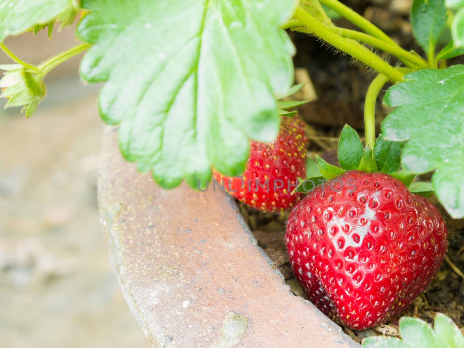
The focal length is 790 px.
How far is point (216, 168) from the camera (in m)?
0.141
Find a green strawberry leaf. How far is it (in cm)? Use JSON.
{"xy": [349, 148], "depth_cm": 16.9}
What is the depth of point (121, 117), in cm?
14.7
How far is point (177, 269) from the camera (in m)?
0.169
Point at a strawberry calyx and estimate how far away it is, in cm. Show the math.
Position in the image: (365, 162)
Edge pixels: (316, 160), (432, 185)
Apparent size = √((432 - 316)² + (185 - 160)²) = 119 px
Actual size ≈ 2.5 cm
Depth = focal length × actual size / apparent size = 790 × 2.5 / 119 = 16.6 cm
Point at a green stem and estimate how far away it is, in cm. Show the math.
Position in the image: (348, 45)
Edge pixels: (295, 13), (401, 79)
Apparent size = √((401 - 295)² + (79 - 13)²) = 125 px
Actual size ≈ 2.7 cm
Depth = focal length × actual size / apparent size = 790 × 2.7 / 125 = 17.1 cm
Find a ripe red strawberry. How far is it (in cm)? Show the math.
Position in the image: (365, 247)
Edge pixels: (291, 261), (445, 230)
Apparent size = √((445 - 291)² + (261 - 230)²) = 157 px
Actual size ≈ 3.3 cm
Depth = focal length × actual size / apparent size = 790 × 3.3 / 157 = 16.6 cm
